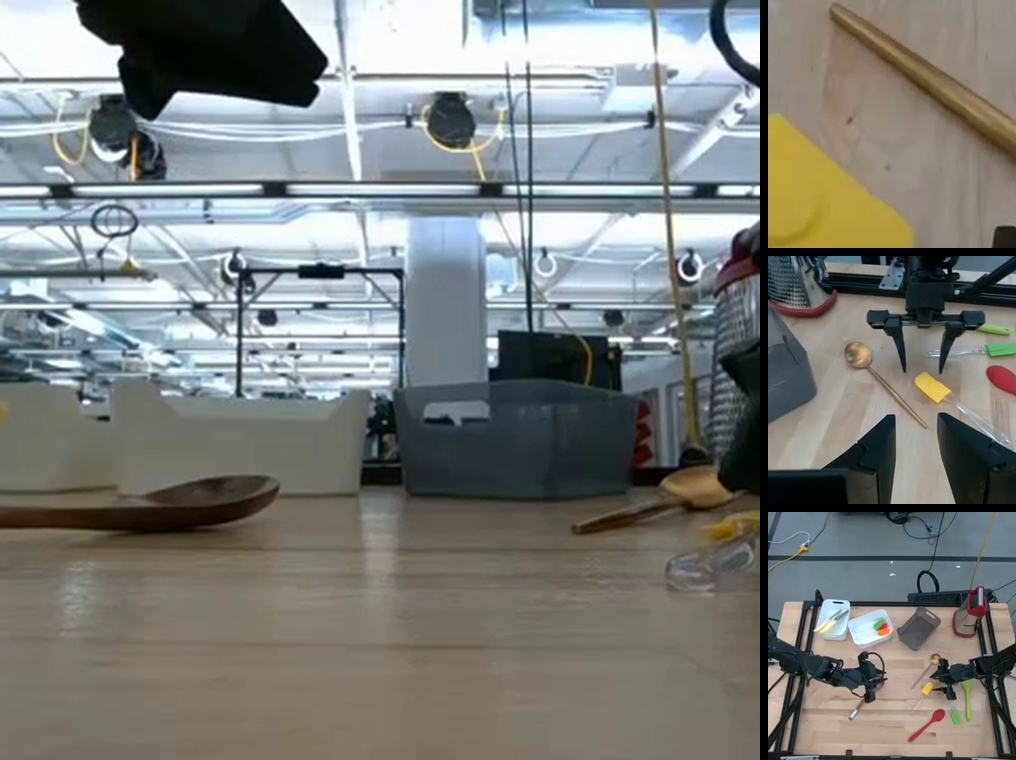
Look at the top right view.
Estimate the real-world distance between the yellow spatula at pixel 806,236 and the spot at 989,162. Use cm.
Close to 5.5 centimetres.

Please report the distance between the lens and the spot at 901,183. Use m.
About 0.137 metres.

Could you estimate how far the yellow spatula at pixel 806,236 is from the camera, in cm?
Approximately 12.1 centimetres.

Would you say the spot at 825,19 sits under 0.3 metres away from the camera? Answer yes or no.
yes

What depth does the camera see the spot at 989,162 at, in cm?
14.3 centimetres or so.

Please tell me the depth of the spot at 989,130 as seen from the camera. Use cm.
Its depth is about 14.6 centimetres.

